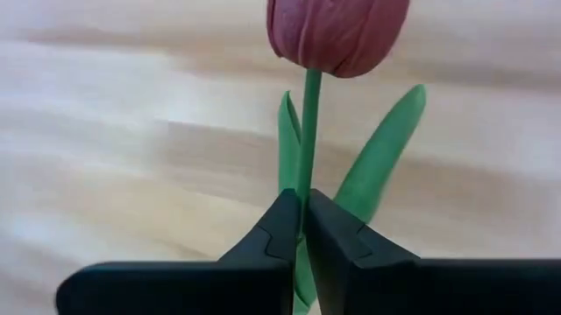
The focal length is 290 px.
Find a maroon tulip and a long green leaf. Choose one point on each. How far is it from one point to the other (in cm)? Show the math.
Maroon tulip: pixel (334, 35), depth ≈ 7.9 cm
Long green leaf: pixel (359, 193), depth ≈ 14.3 cm
Offset across the image ≈ 5.8 cm
Depth offset = 14.3 − 7.9 = 6.4 cm
Distance = √(offset across the image² + depth offset²) = √(5.8² + 6.4²) = 8.6 cm
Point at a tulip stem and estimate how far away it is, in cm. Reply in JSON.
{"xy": [312, 87], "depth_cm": 9.5}
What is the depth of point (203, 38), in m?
0.156
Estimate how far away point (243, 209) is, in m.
0.174
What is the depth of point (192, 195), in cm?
18.4
